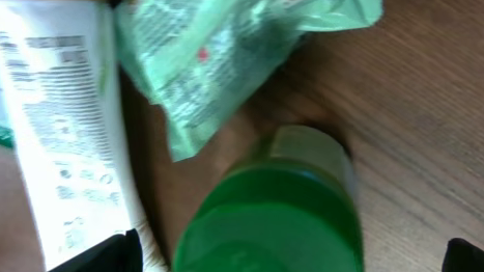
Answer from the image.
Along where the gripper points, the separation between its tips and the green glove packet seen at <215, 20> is 7cm.
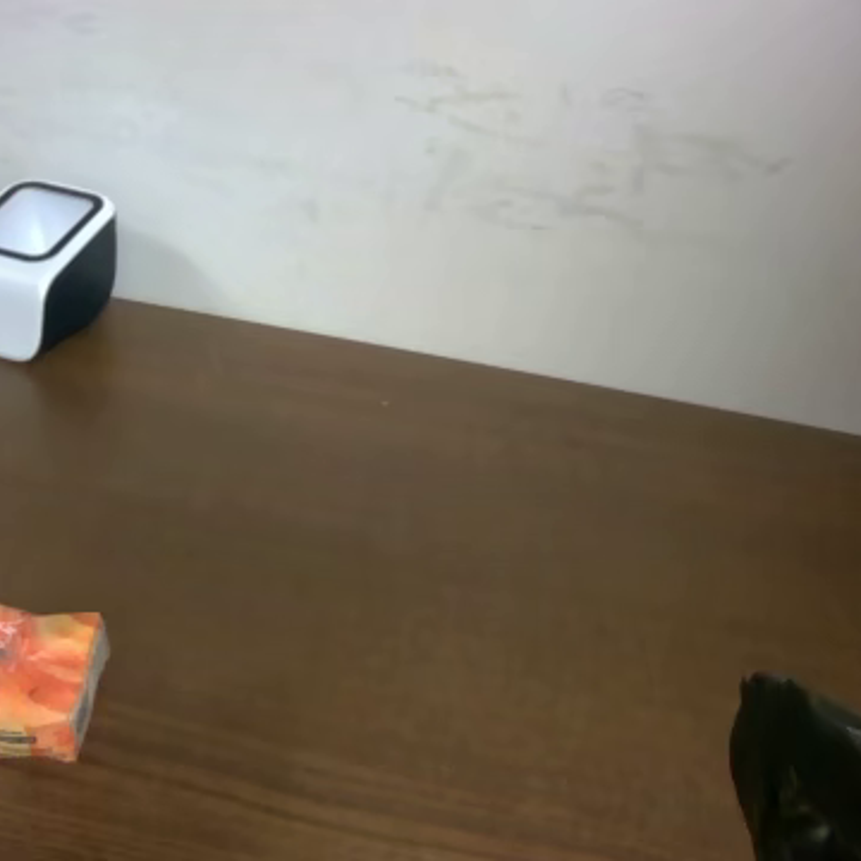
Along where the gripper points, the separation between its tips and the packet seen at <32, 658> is 14cm.
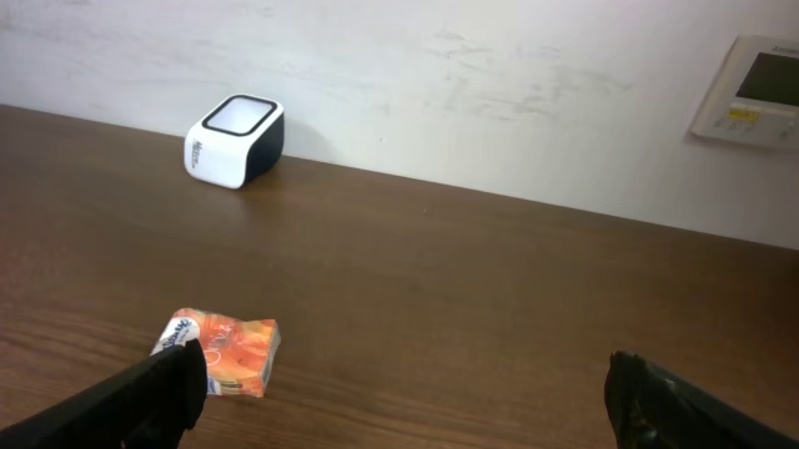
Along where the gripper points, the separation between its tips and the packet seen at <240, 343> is 14cm.
